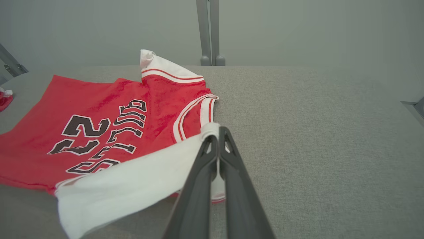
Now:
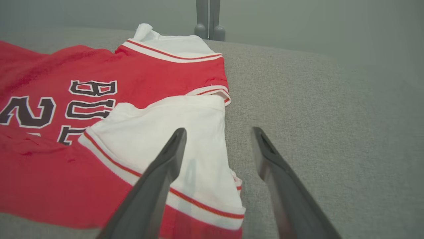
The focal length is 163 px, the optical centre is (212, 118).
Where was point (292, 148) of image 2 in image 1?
[281, 125]
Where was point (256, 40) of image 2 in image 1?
[251, 63]
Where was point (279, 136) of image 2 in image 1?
[271, 119]
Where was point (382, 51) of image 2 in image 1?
[357, 59]
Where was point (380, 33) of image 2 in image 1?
[351, 45]
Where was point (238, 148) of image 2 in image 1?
[245, 128]
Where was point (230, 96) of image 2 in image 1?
[235, 98]
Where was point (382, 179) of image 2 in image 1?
[347, 139]
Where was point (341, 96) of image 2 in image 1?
[314, 92]
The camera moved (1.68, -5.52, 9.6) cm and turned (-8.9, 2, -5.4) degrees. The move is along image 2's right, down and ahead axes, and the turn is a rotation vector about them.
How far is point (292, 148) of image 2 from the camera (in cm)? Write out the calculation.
Same point in image 1: (281, 125)
Lens distortion: small
Corrected for the turn = (281, 125) rotated by (8.9, -2, 5.4) degrees = (275, 106)
Shift in y = 106 − 148 = -42 px
Pixels from centre = 106 − 118 = -12 px
Depth = (focal length × move down − pixels from centre × move ahead) ÷ shift = (163 × (-5.52) − (-12) × 9.6) ÷ (-42) = (-899.76 − (-115.2)) ÷ (-42) = -784.56 ÷ (-42) = 18.7 cm
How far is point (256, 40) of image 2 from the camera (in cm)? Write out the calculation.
Same point in image 1: (251, 63)
Lens distortion: small
Corrected for the turn = (251, 63) rotated by (8.9, -2, 5.4) degrees = (254, 38)
Shift in x = 254 − 256 = -2 px, too small to triangulate
Estimated depth ≈ 57.6 cm
